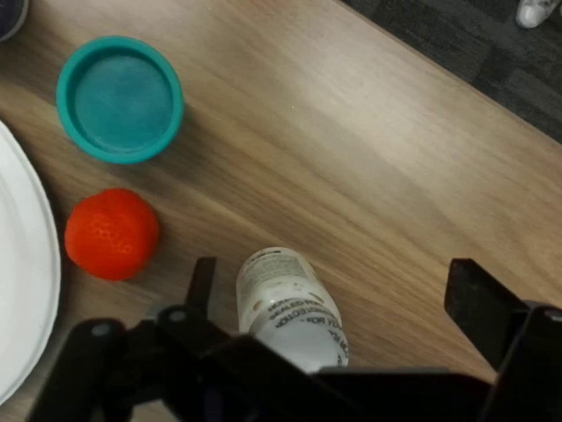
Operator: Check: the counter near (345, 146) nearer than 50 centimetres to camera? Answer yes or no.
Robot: yes
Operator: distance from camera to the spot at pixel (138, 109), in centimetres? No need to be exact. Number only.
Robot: 18
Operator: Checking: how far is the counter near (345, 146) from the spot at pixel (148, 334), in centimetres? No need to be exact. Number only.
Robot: 16
